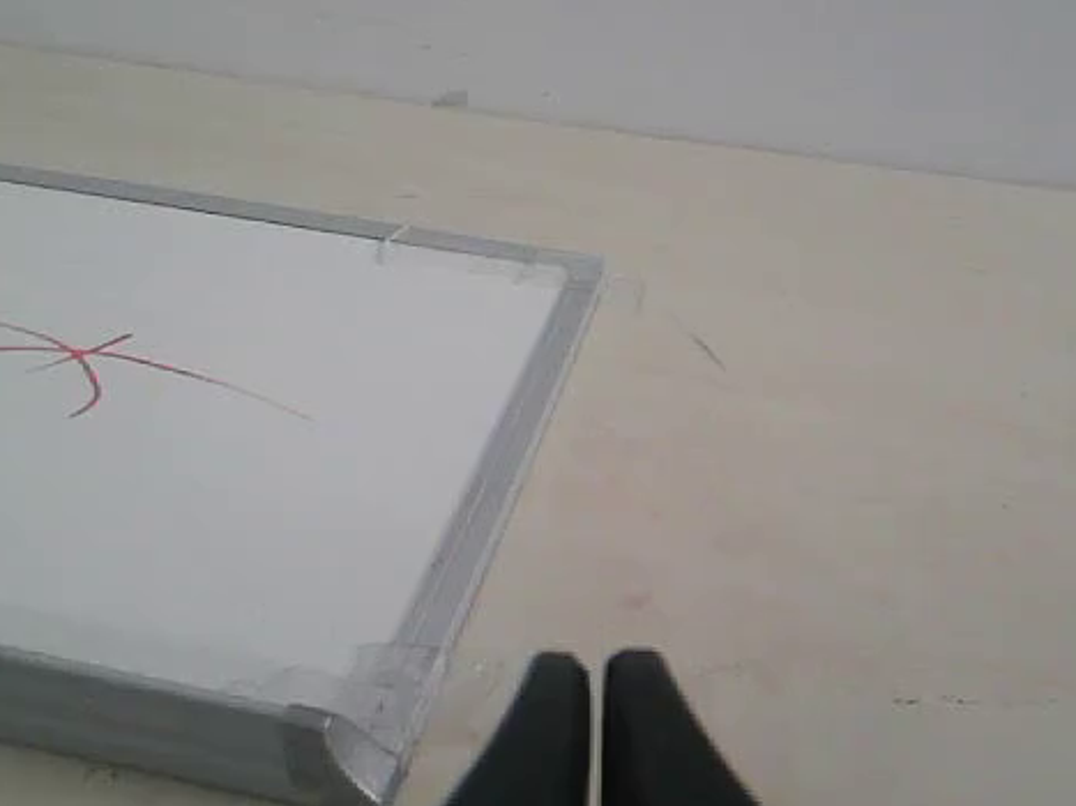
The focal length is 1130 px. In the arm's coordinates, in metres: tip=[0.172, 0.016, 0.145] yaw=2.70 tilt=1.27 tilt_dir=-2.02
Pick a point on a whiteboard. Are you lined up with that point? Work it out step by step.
Whiteboard: pixel (208, 440)
Spot straight below the gripper: below the image
Offset right in the image ≈ -0.136 m
Offset up in the image ≈ 0.249 m
Image right, in the arm's axes = (cos(yaw), sin(yaw)) = (cos(2.70), sin(2.70)) = (-0.904, 0.427)
Image up, in the arm's axes = (-sin(yaw), cos(yaw)) = (-0.427, -0.904)
Move = offset right · image right + offset up · image up = -0.136 · (-0.904, 0.427) + 0.249 · (-0.427, -0.904) = (0.017, -0.283) m
Goal = tip + move = (0.172, 0.016) + (0.017, -0.283) = (0.189, -0.267) m
Distance to move = √(0.017² + (-0.283)²) = 0.284 m
Lined up (within 0.02 m)? 0.284 ≥ 0.02, so no
